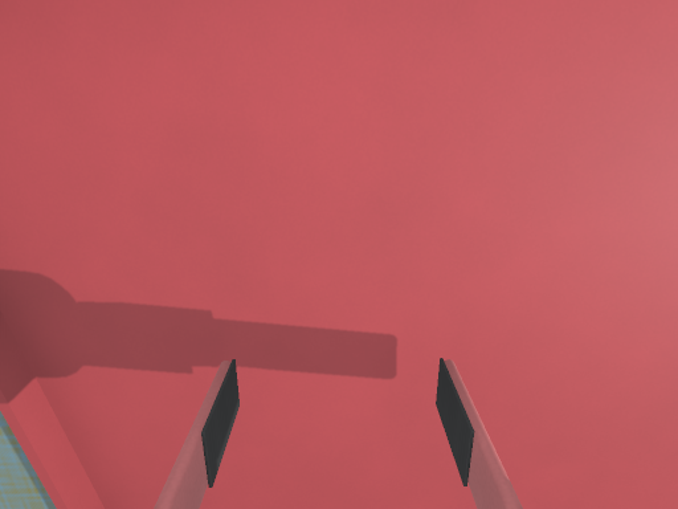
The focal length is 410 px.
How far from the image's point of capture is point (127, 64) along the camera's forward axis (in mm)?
109

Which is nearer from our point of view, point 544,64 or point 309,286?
point 544,64

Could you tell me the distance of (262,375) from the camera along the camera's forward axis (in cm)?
13.7

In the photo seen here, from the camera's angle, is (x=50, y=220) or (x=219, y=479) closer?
(x=50, y=220)

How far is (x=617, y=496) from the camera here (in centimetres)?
14.7

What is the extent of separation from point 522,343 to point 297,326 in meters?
0.072

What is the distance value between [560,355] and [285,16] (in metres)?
0.128

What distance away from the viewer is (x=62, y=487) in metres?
0.143

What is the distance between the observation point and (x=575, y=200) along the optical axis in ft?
0.377

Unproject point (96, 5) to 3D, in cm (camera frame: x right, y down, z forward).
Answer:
(-6.2, -6.4, 10.5)

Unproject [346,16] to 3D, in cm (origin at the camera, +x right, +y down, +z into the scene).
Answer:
(0.2, -6.0, 10.3)

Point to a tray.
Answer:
[342,245]

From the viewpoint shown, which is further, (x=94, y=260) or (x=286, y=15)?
(x=94, y=260)

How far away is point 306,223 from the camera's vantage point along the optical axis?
4.73 inches

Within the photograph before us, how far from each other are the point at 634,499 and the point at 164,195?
0.192 metres

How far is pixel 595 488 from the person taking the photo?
0.146 metres

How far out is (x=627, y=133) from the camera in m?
0.109

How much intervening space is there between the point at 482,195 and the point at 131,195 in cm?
10.2
